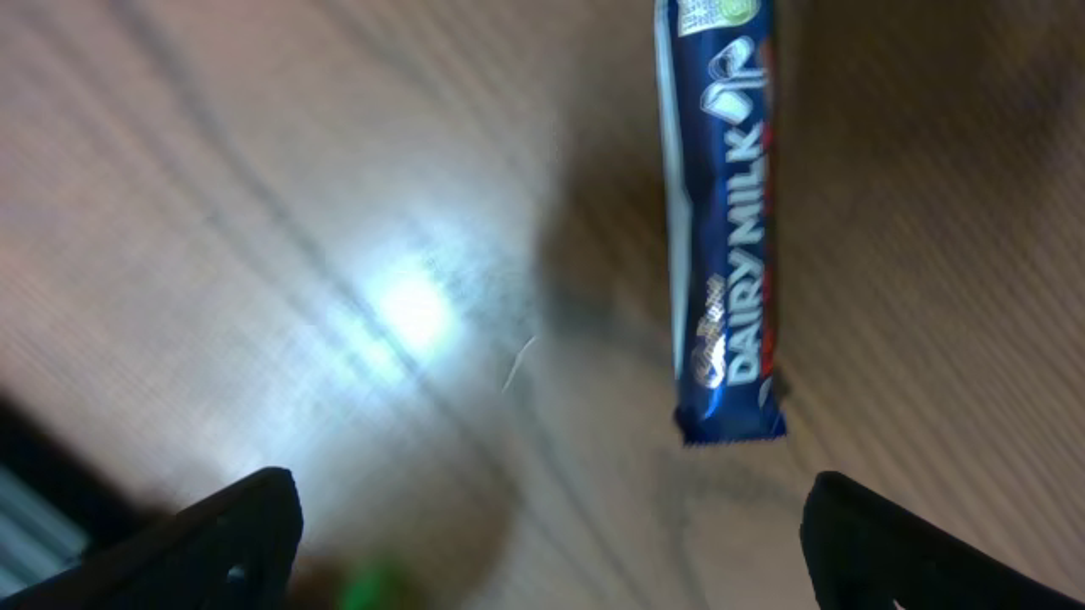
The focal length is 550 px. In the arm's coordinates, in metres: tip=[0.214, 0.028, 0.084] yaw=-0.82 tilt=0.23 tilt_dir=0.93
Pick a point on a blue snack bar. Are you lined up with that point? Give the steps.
Blue snack bar: pixel (714, 33)
Going straight down, the gripper lands at: (555, 339)
Error right in the picture ≈ 0.040 m
Error up in the picture ≈ 0.091 m
Picture right, in the arm's axes = (cos(yaw), sin(yaw)) = (cos(-0.82), sin(-0.82)) = (0.682, -0.731)
Picture up, in the arm's axes = (-sin(yaw), cos(yaw)) = (0.731, 0.682)
Move = error right × picture right + error up × picture up = 0.040 × (0.682, -0.731) + 0.091 × (0.731, 0.682) = (0.094, 0.033) m
Target = tip + move = (0.214, 0.028) + (0.094, 0.033) = (0.308, 0.061) m
Length of the move = √(0.094² + 0.033²) = 0.100 m
Lined up (within 0.02 m)? 0.100 ≥ 0.02, so no
